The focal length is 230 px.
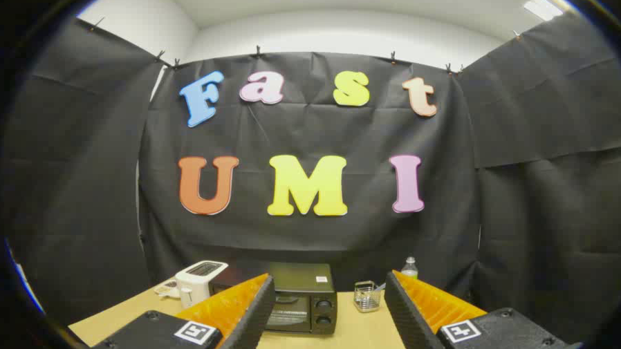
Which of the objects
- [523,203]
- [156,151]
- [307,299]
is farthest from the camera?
[156,151]

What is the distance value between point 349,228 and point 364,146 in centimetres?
45.8

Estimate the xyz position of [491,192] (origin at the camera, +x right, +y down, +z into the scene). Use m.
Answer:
(0.879, 0.078, 0.847)

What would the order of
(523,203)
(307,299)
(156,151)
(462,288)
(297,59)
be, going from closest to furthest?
(307,299) → (523,203) → (462,288) → (156,151) → (297,59)

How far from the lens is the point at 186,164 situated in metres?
1.053

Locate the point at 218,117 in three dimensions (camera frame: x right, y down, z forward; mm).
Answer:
(-509, -368, 1140)

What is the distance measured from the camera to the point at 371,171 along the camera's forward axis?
104.5cm

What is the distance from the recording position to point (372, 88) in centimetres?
116.8

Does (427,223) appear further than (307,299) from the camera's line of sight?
Yes

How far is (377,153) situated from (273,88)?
70.0 centimetres

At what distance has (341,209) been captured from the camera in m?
0.992

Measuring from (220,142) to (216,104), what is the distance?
28.6 centimetres

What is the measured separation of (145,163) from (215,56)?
1.002m

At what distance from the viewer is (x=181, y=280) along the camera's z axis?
1.729 ft

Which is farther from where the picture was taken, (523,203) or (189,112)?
(189,112)

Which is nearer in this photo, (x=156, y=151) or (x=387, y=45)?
(x=156, y=151)

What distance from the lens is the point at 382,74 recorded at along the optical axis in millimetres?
1197

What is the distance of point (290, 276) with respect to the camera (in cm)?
56.8

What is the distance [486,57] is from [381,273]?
1475mm

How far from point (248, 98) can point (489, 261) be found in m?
1.583

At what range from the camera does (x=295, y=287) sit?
1.615ft

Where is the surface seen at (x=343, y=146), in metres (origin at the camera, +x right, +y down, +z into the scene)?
(0.158, -0.161, 1.092)

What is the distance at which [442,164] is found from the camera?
102.7 cm
